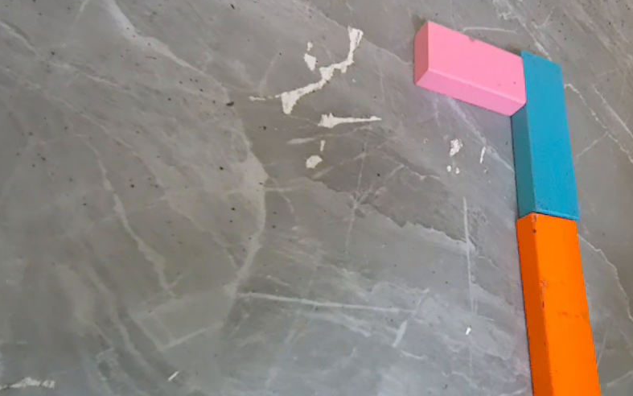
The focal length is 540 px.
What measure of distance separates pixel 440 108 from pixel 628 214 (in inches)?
5.20

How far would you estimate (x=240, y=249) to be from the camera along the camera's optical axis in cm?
20.9

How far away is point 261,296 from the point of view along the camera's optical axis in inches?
8.12

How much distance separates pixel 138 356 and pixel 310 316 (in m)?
0.057

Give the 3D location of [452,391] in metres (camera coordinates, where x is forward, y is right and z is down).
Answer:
(0.217, 0.057, 0.075)

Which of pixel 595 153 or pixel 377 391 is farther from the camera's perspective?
pixel 595 153

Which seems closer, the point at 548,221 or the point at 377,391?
the point at 377,391

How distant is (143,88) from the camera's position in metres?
0.218

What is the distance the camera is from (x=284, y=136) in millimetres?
231

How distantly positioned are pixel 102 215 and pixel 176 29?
3.02 inches

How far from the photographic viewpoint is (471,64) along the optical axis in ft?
0.860

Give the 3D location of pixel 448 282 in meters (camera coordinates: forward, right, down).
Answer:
(0.233, 0.059, 0.035)

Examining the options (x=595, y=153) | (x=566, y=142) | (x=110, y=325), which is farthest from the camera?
(x=595, y=153)

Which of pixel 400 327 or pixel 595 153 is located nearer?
pixel 400 327

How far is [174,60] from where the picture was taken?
8.91 inches

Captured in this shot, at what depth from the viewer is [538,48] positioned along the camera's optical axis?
308mm

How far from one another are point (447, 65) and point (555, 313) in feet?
0.401

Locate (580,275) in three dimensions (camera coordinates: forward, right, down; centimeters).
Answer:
(24.1, 12.8, 3.5)

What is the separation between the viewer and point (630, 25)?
35.3cm

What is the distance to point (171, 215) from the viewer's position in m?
0.206

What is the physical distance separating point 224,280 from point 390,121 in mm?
102

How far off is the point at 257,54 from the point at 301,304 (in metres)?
0.101

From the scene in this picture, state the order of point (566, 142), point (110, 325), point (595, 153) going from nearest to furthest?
1. point (110, 325)
2. point (566, 142)
3. point (595, 153)
